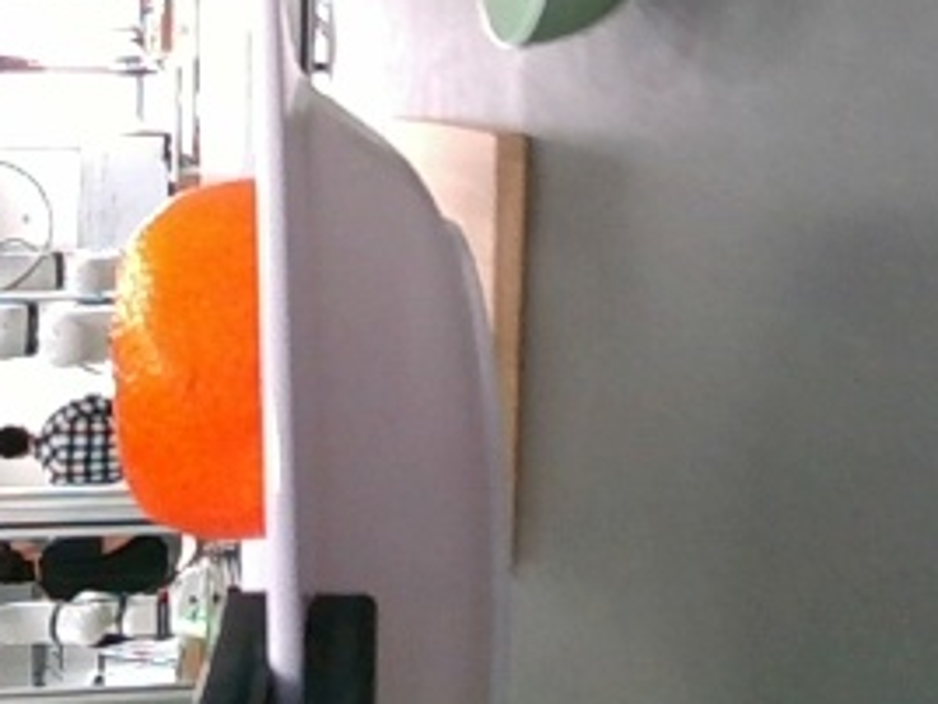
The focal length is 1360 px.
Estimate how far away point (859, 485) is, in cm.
38.6
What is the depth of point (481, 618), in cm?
17.3
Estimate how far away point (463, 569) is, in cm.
17.3
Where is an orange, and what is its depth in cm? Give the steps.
Pixel: (183, 341)
Endpoints: (181, 192), (191, 532)
Size in pixels = sqrt((191 - 181)^2 + (532 - 192)^2) = 340 px
Physical size: about 5.8 cm
Distance = focal length * physical size / size in pixels = 1360 * 5.8 / 340 = 23.2 cm
